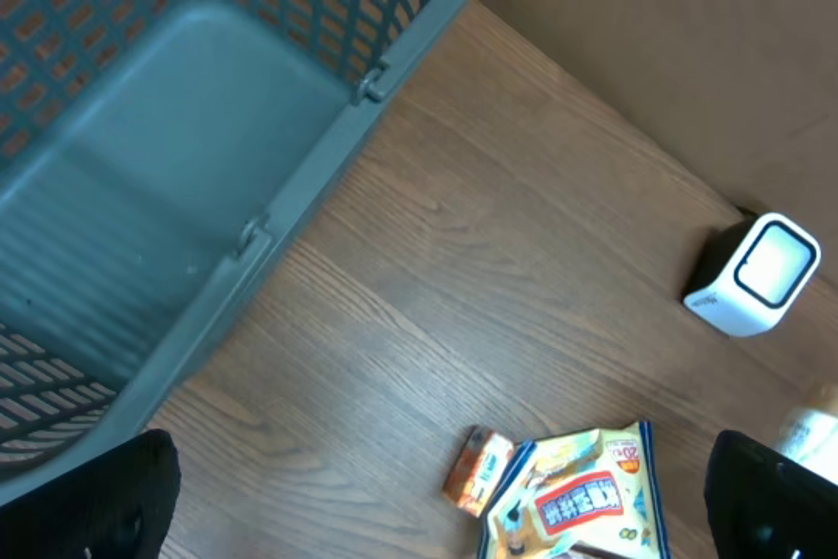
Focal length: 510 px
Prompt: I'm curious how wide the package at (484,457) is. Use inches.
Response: The physical width of the package at (484,457) comes out to 2 inches.

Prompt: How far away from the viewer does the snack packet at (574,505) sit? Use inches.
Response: Looking through the camera, the snack packet at (574,505) is about 19 inches away.

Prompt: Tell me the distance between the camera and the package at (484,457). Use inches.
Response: Measured from the camera, the package at (484,457) is 19 inches away.

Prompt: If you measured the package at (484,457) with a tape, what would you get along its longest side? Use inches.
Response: The object referred to as the package at (484,457) is roughly 3 inches long.

